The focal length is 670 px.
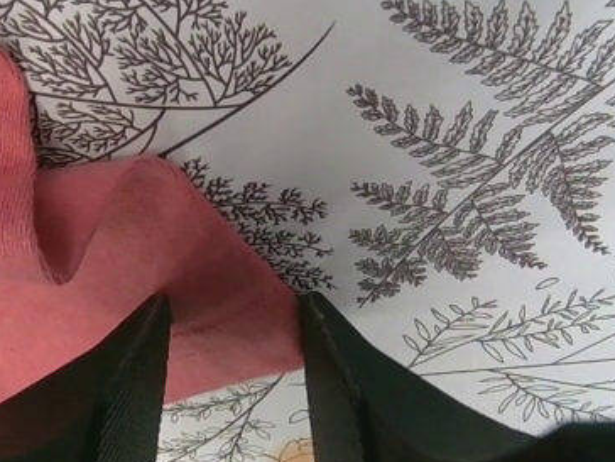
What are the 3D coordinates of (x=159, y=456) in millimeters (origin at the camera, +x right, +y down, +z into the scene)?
(-42, 64, 186)

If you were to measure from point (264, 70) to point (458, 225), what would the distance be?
0.053m

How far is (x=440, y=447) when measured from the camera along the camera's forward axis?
0.069m

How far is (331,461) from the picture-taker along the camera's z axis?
0.345ft

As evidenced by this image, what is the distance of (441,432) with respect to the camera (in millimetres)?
76

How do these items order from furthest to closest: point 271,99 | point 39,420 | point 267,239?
point 267,239 > point 271,99 > point 39,420

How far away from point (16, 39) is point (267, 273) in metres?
0.068

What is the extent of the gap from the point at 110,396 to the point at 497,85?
0.084m

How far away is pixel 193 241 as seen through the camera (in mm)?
136

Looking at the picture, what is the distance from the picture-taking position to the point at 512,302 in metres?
0.155

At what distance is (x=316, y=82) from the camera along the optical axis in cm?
11.7

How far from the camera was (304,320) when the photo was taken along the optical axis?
14.8 centimetres

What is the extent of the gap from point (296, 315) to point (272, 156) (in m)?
0.042

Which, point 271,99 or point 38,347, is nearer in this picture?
point 271,99

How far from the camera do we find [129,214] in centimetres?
13.0

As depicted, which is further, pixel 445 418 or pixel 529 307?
pixel 529 307

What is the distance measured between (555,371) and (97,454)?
0.129 metres

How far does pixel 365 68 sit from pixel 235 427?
107mm

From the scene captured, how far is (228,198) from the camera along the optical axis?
13.2 cm

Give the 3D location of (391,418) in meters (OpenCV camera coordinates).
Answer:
(0.010, 0.022, 0.081)

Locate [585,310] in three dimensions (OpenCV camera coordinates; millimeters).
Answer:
(63, 18, 159)

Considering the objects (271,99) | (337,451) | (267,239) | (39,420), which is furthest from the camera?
(267,239)

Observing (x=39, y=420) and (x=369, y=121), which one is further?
(x=369, y=121)
